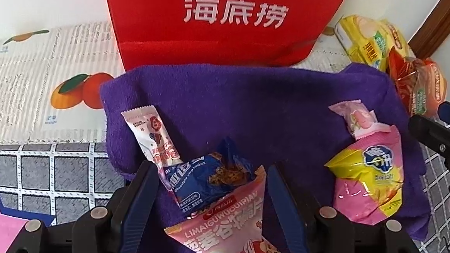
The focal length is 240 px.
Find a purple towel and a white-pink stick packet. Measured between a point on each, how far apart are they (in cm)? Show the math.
Purple towel: pixel (255, 104), depth ~ 24.5 cm
White-pink stick packet: pixel (149, 139), depth ~ 18.3 cm
Offset across the image ~ 9.9 cm
Depth offset = 24.5 - 18.3 = 6.2 cm
Total distance = sqrt(offset across the image**2 + depth offset**2) = sqrt(9.9**2 + 6.2**2) = 11.7 cm
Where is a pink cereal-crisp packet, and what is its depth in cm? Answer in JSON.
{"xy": [228, 247], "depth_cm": 12.9}
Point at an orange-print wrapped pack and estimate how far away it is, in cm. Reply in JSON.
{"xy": [31, 92], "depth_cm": 22.4}
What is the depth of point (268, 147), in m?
0.231
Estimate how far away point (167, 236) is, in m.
0.175
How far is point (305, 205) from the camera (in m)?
0.078
